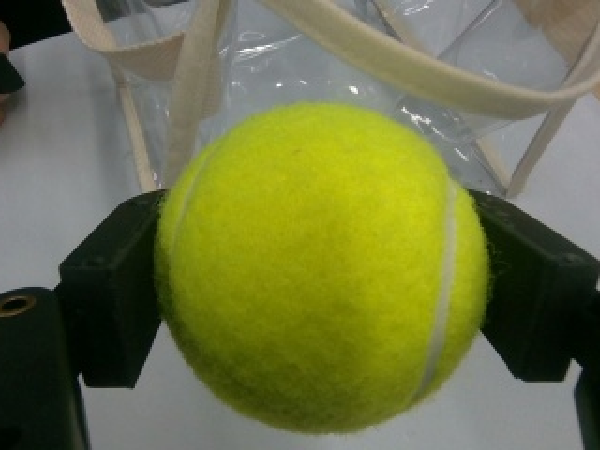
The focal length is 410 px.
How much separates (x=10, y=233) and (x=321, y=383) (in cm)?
30.8

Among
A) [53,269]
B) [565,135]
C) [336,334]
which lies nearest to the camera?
[336,334]

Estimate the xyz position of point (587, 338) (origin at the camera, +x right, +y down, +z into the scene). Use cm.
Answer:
(5.2, 2.0, 7.5)

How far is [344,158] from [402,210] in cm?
1.4

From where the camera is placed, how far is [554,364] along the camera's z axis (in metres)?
0.080

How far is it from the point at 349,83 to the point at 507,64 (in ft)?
0.400

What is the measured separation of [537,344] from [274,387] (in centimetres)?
5.0

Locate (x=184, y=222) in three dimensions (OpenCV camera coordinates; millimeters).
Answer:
(-22, -1, 77)

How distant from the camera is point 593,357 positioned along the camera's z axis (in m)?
0.073

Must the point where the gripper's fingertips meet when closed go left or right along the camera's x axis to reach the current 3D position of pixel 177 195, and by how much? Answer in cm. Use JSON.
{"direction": "left", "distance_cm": 2.9}

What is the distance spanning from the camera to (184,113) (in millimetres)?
137

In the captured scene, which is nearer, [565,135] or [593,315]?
[593,315]

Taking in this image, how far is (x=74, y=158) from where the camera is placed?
312mm

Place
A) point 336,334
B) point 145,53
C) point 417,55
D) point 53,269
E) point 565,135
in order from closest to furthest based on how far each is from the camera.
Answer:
point 336,334 → point 417,55 → point 145,53 → point 53,269 → point 565,135

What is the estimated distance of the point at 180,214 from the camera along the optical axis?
78 mm

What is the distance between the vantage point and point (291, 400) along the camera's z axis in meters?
0.069

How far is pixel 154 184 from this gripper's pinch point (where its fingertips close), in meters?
0.215

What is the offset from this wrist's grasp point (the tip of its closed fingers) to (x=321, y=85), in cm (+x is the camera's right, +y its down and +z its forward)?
(1.4, -12.6, 22.9)

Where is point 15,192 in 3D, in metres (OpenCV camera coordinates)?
(-0.218, -0.025, 0.299)

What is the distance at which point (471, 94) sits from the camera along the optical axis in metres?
0.101

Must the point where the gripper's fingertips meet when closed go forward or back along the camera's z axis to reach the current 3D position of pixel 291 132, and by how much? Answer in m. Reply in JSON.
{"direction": "back", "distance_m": 0.036}

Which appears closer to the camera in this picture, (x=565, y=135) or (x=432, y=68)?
(x=432, y=68)

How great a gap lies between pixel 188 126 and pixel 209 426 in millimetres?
182

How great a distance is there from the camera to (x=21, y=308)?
6.8cm

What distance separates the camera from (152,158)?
0.307 metres

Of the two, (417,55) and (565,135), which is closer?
(417,55)

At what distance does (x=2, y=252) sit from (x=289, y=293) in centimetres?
30.2
